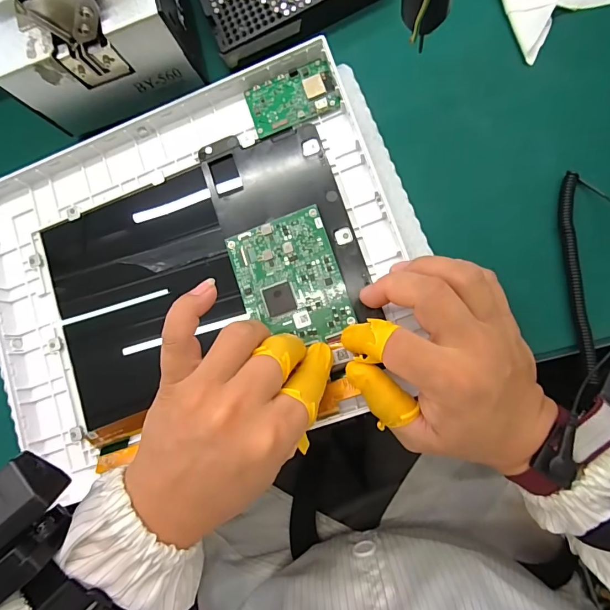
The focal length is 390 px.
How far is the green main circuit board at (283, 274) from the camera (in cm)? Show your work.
Edge pixels: (269, 221), (312, 342)
True span ≈ 8.8 cm
Apparent span = √((312 − 269)² + (342 − 221)²) = 128 px
Depth = focal length × true span ÷ apparent span = 390 × 8.8 ÷ 128 = 26.8 cm
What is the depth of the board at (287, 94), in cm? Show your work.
Edge pixels: (250, 115), (336, 81)
True span ≈ 6.6 cm
Apparent span = √((336 − 250)² + (115 − 81)²) = 92 px
Depth = focal length × true span ÷ apparent span = 390 × 6.6 ÷ 92 = 28.0 cm
